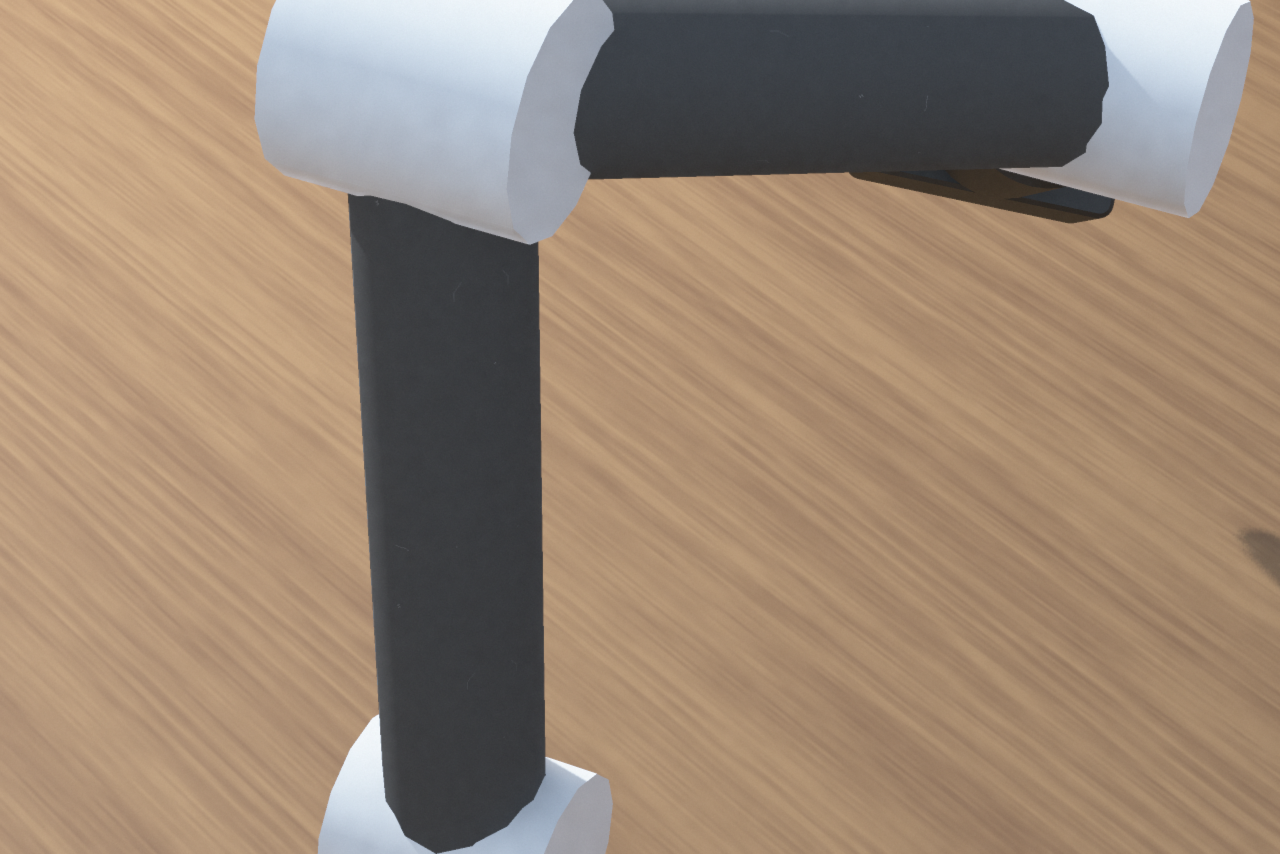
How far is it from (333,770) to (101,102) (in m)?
0.44

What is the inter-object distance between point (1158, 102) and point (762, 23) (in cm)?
12.9

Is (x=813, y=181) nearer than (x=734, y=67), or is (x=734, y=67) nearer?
(x=734, y=67)

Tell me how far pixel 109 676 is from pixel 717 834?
0.24 meters

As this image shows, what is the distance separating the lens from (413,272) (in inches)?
32.86

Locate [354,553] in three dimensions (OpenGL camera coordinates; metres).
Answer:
(-0.111, -0.049, -1.268)

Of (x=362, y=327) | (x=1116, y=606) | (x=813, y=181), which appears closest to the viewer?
(x=362, y=327)

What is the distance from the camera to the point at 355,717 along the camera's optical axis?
1.20 m

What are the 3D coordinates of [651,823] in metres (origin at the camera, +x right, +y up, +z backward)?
(0.004, -0.141, -1.161)

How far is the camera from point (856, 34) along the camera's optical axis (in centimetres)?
87.6

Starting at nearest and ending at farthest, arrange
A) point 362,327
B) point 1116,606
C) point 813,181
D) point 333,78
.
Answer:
point 333,78, point 362,327, point 1116,606, point 813,181

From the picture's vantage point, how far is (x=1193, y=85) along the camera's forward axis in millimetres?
916

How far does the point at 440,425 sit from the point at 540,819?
0.16 metres

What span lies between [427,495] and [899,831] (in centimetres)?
33.8

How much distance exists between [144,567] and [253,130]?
0.29m

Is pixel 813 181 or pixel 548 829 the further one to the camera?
pixel 813 181

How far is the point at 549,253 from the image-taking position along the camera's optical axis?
1.42 metres

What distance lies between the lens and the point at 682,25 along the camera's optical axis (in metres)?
0.84

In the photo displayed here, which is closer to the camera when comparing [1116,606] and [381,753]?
[381,753]

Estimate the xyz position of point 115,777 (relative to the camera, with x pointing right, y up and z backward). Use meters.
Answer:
(-0.188, -0.126, -1.175)

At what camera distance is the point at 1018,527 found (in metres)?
1.28

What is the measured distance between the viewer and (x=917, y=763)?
1186mm

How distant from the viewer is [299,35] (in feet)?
2.64
